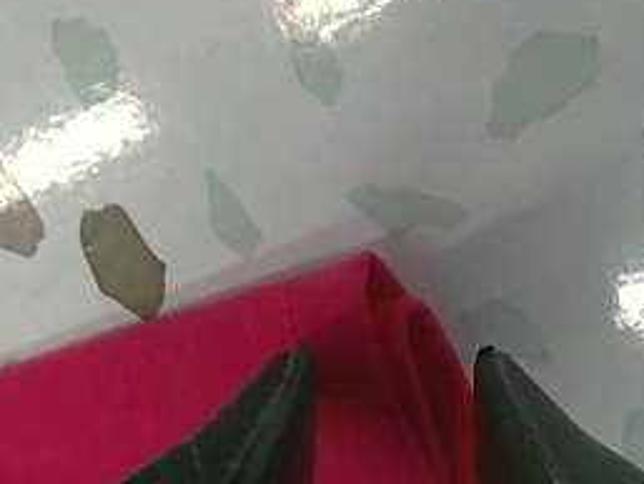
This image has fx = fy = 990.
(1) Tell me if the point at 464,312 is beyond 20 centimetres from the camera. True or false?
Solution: False.
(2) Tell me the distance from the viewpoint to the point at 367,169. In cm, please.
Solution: 15.9 centimetres.
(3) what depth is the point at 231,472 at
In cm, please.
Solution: 9.7 centimetres.
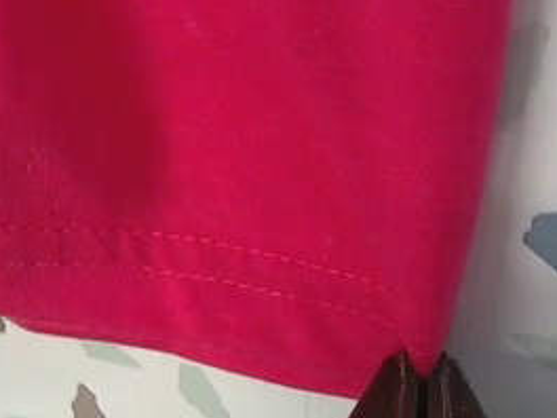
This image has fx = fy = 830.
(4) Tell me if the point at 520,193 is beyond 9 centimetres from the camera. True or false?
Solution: True.
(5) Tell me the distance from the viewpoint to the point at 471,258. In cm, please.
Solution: 13.7 centimetres.
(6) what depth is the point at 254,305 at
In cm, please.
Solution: 15.4 centimetres.
